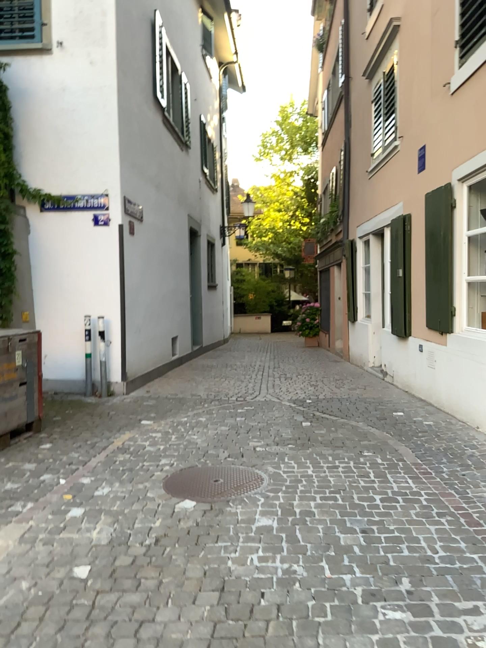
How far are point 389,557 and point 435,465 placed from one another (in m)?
1.55

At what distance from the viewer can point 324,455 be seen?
4219 mm

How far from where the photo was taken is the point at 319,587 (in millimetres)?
2287

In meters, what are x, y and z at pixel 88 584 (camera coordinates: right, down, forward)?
(-0.68, 1.19, 2.41)

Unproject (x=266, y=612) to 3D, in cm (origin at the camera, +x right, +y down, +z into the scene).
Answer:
(9, 116, 213)

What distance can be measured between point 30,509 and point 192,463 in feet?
3.93

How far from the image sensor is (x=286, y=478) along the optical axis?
12.1ft

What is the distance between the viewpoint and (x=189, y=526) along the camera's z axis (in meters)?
2.96

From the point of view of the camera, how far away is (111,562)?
8.55ft

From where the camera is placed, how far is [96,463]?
4102 mm

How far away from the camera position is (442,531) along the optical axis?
2.82 m

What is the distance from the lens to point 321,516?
3037 mm

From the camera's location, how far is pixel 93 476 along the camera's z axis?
3830 millimetres

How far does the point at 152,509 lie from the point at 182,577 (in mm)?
827

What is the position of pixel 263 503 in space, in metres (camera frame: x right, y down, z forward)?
(0.13, 1.12, 3.25)
